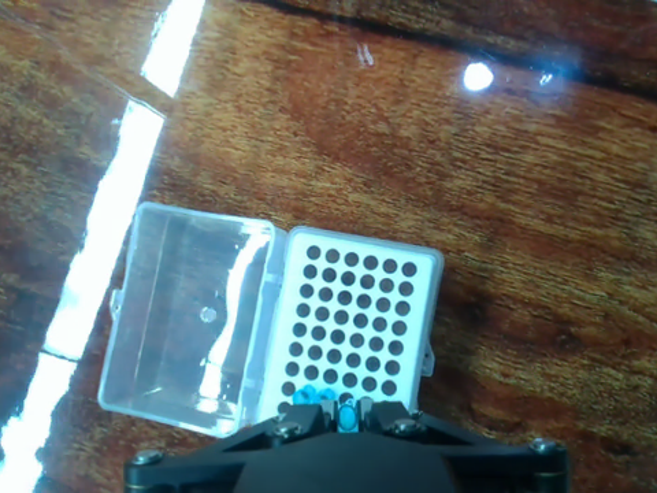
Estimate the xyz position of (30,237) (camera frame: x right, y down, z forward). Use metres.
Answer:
(-0.193, -0.006, 0.414)

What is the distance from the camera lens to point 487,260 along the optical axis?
1.242 feet

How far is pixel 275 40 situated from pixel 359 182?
0.358 feet

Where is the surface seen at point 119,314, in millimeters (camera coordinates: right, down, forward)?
(-127, 41, 384)

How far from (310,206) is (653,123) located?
218 mm

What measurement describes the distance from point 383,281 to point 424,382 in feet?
0.284

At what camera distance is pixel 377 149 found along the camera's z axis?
0.392 meters

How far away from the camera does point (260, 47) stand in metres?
0.406

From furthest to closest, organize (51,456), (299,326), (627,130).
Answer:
(51,456) > (627,130) > (299,326)

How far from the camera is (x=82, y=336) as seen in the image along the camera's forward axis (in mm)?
405

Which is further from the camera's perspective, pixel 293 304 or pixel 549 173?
pixel 549 173

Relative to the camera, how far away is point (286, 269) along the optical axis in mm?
340

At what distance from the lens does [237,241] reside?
39.6 centimetres

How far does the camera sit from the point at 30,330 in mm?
409

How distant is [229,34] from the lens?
16.11 inches

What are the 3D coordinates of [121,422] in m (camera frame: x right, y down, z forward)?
(-0.130, 0.111, 0.398)

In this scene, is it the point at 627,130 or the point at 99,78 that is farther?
the point at 99,78

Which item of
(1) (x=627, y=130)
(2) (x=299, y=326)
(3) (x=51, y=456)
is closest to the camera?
(2) (x=299, y=326)

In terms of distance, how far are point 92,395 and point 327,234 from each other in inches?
7.51

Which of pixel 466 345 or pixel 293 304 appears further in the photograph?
pixel 466 345

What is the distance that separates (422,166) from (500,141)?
0.051 metres

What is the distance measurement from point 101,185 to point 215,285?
10.1 cm

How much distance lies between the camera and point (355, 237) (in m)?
0.335
